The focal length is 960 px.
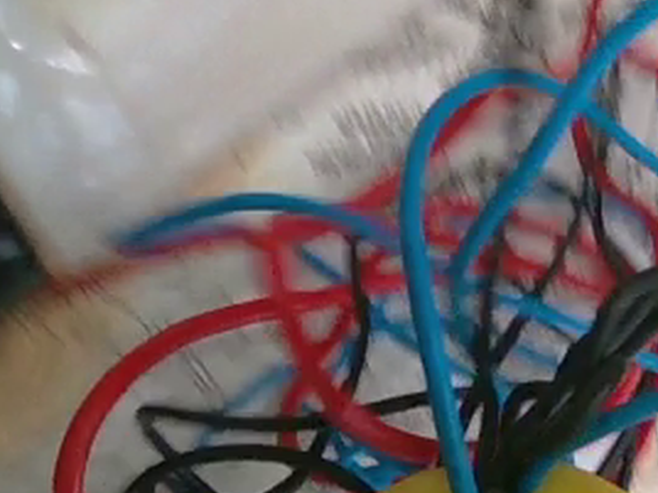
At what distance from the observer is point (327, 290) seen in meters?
0.158

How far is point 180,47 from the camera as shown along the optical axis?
120 millimetres

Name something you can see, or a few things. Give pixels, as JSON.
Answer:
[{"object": "cables", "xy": [583, 300]}]

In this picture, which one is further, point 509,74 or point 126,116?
point 509,74

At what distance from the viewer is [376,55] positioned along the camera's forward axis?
0.173 meters

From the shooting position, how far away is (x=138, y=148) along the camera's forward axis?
0.120 metres

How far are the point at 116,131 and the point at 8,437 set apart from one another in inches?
2.08

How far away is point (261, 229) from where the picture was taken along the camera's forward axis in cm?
15.9

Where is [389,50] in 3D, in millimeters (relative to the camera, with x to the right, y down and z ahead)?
(11, -36, 174)

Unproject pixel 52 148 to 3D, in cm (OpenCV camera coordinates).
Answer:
(-3.1, -1.1, 11.2)

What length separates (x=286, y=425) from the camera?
15.1 centimetres

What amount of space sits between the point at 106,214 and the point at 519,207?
79mm

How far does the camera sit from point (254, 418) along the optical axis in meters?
0.152

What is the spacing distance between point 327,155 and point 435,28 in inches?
1.35

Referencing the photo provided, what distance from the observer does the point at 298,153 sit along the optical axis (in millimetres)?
165

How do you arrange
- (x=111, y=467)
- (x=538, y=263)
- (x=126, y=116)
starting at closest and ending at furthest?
1. (x=126, y=116)
2. (x=111, y=467)
3. (x=538, y=263)
